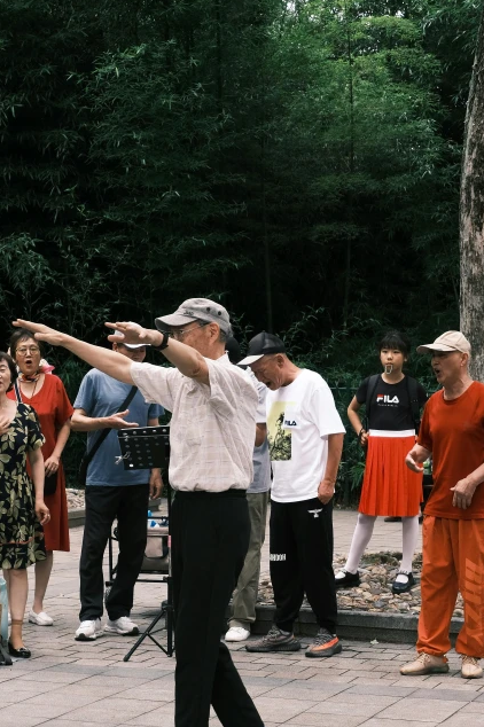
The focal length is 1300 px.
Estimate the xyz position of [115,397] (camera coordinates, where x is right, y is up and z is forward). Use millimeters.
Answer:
(-752, -201, 7735)

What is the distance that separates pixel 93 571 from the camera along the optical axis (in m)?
7.58

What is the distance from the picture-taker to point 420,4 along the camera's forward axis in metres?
17.9

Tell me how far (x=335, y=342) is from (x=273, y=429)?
966 centimetres

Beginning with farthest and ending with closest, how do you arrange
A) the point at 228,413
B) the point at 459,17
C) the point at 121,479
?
the point at 459,17 → the point at 121,479 → the point at 228,413

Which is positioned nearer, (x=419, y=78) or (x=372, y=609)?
(x=372, y=609)

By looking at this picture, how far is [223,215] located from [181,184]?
74 cm

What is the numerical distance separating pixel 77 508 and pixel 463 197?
676cm

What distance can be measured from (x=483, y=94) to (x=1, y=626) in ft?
15.6

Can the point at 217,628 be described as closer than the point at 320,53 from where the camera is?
Yes

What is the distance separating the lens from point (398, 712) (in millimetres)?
5807

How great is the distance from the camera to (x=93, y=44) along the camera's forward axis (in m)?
17.1

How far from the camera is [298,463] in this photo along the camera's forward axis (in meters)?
7.09

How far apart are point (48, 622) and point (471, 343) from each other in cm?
332

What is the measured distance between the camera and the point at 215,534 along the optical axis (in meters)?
4.75

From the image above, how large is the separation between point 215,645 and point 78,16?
13351mm

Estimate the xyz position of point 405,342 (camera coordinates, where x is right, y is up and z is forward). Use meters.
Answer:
(1.13, 0.15, 9.01)

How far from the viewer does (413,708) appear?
589 centimetres

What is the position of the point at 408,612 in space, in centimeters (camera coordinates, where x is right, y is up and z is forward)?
(96, -144, 757)

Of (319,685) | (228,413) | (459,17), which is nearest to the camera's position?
(228,413)

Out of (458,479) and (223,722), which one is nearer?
(223,722)

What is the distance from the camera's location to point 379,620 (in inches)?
293

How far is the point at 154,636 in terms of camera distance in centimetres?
759
